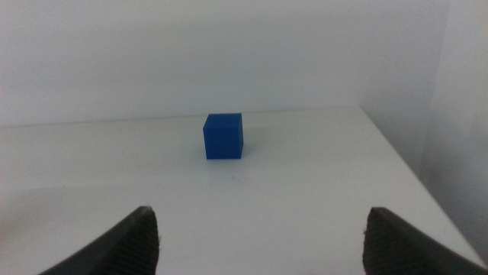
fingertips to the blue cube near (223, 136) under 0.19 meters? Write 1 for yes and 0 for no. 0
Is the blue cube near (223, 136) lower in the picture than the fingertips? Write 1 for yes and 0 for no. 0
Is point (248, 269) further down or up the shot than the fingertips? down
